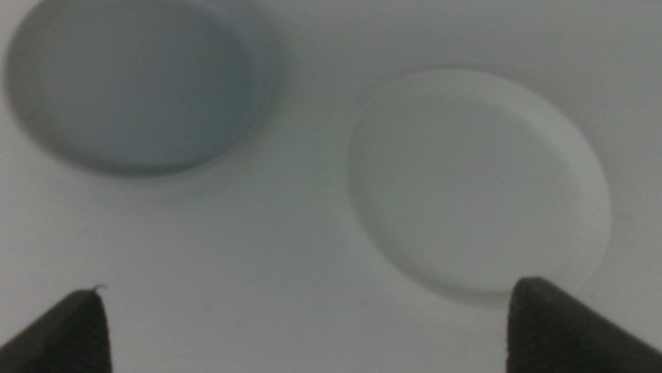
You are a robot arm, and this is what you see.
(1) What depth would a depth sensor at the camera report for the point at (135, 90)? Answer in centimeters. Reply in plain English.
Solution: The distance between the lens and the point at (135, 90) is 46.6 centimeters.
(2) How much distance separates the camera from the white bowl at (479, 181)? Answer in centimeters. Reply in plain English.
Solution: The white bowl at (479, 181) lies at roughly 47.4 centimeters from the camera.
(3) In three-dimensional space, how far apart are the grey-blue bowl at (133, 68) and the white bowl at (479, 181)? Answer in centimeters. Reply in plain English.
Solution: The direct distance between the grey-blue bowl at (133, 68) and the white bowl at (479, 181) works out to 26.5 centimeters.
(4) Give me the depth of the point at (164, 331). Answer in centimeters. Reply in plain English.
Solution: Seen from the camera, the point at (164, 331) lies at a depth of 38.9 centimeters.
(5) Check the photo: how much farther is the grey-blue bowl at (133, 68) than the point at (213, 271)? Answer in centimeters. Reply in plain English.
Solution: Behind the point at (213, 271), at a greater camera distance, sits the grey-blue bowl at (133, 68), by 6.3 centimeters.
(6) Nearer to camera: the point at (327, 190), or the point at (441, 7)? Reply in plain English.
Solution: When the point at (327, 190) and the point at (441, 7) are compared by distance to the camera, the closer is the point at (327, 190).
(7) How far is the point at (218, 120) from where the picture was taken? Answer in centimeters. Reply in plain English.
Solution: The camera's distance to the point at (218, 120) comes out to 46.5 centimeters.
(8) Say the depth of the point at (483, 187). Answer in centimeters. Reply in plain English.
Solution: The point at (483, 187) is at a depth of 47.1 centimeters.
